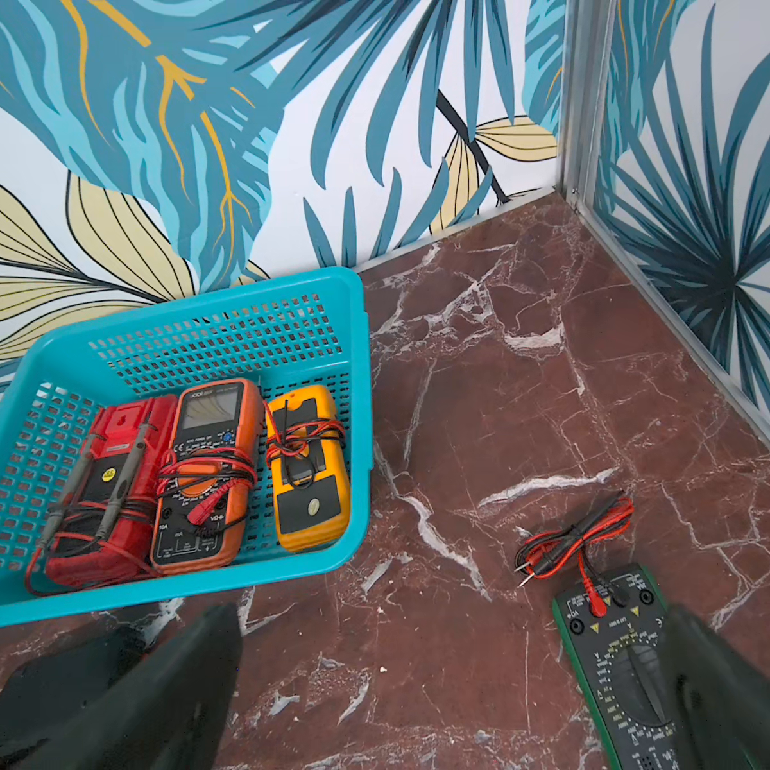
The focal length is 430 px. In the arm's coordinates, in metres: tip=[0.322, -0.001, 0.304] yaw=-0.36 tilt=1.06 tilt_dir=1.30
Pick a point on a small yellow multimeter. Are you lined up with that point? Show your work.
Small yellow multimeter: pixel (308, 469)
Where the gripper would land if it went straight down: (504, 674)
Error right in the image ≈ -0.166 m
Error up in the image ≈ 0.147 m
Image right, in the arm's axes = (cos(yaw), sin(yaw)) = (cos(-0.36), sin(-0.36)) = (0.936, -0.352)
Image up, in the arm's axes = (-sin(yaw), cos(yaw)) = (0.352, 0.936)
Move = error right * image right + error up * image up = -0.166 * (0.936, -0.352) + 0.147 * (0.352, 0.936) = (-0.104, 0.196) m
Target = tip + move = (0.322, -0.001) + (-0.104, 0.196) = (0.218, 0.195) m
Length of the move = sqrt((-0.104)^2 + 0.196^2) = 0.222 m
Lined up (within 0.02 m)? 0.222 >= 0.02, so no
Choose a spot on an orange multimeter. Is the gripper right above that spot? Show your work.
Orange multimeter: pixel (210, 474)
Where the gripper would land if it went straight down: (504, 674)
Error right in the image ≈ -0.254 m
Error up in the image ≈ 0.141 m
Image right, in the arm's axes = (cos(yaw), sin(yaw)) = (cos(-0.36), sin(-0.36)) = (0.936, -0.352)
Image up, in the arm's axes = (-sin(yaw), cos(yaw)) = (0.352, 0.936)
Move = error right * image right + error up * image up = -0.254 * (0.936, -0.352) + 0.141 * (0.352, 0.936) = (-0.188, 0.221) m
Target = tip + move = (0.322, -0.001) + (-0.188, 0.221) = (0.134, 0.220) m
Length of the move = sqrt((-0.188)^2 + 0.221^2) = 0.290 m
Lined up (within 0.02 m)? 0.290 >= 0.02, so no
